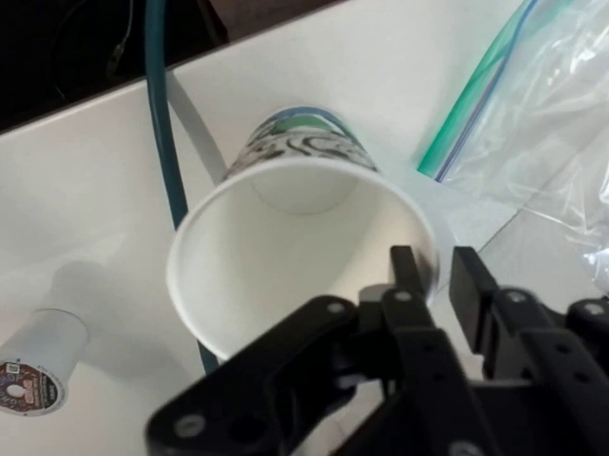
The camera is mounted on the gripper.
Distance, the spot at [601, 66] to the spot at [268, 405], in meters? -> Looks like 0.230 meters.
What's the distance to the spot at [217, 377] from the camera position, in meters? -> Close to 0.096 meters.
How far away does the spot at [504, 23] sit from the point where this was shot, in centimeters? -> The depth is 21.3 centimeters.
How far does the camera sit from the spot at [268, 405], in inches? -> Roughly 3.5 inches from the viewpoint.
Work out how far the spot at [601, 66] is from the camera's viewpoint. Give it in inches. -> Estimated at 8.6 inches.
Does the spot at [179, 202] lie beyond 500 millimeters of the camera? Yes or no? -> no
